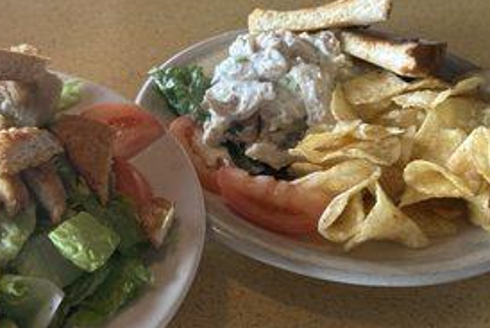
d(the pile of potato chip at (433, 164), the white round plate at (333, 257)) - 79 mm
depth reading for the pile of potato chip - 528 mm
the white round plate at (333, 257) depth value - 502 mm
